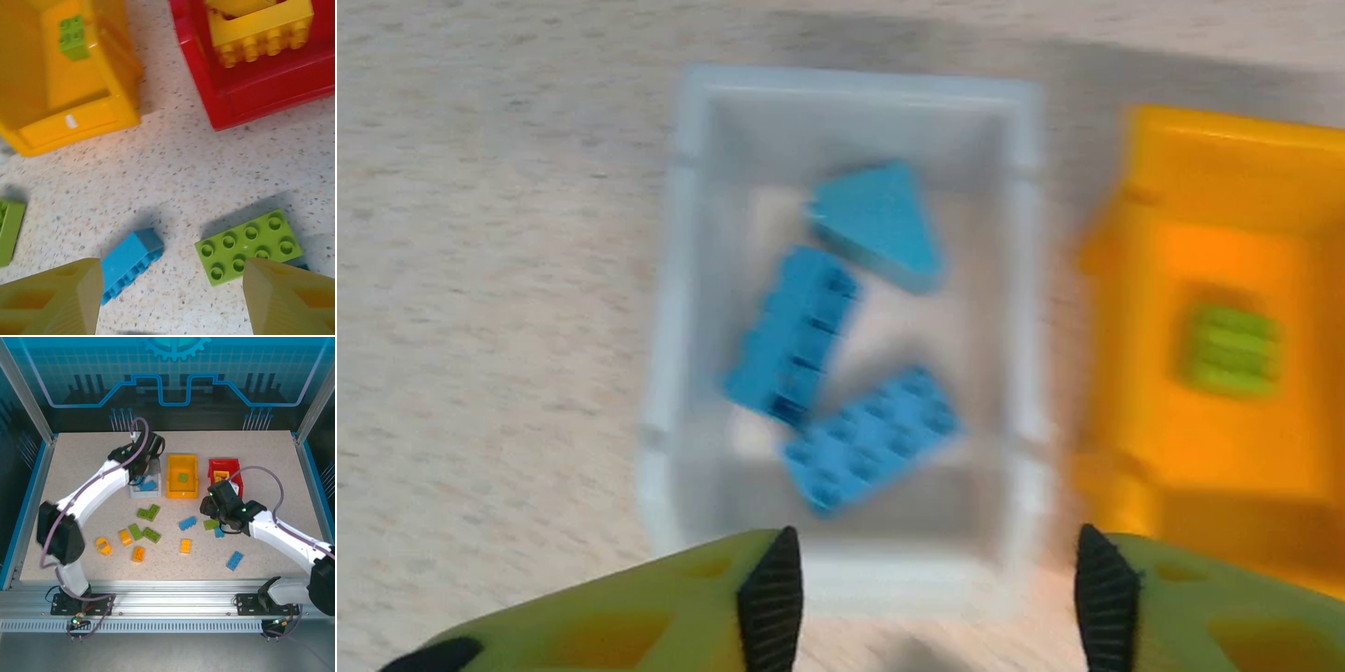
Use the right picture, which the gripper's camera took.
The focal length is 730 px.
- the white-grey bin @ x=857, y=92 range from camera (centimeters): 24.3
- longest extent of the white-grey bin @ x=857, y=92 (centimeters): 18.3
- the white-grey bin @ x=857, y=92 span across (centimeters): 12.0
